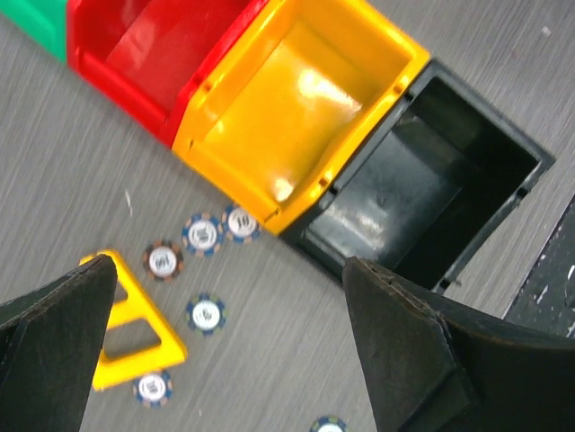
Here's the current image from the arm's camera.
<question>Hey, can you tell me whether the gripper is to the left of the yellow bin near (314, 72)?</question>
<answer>Yes.</answer>
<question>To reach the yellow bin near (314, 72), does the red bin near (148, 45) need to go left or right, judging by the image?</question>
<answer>Right.</answer>
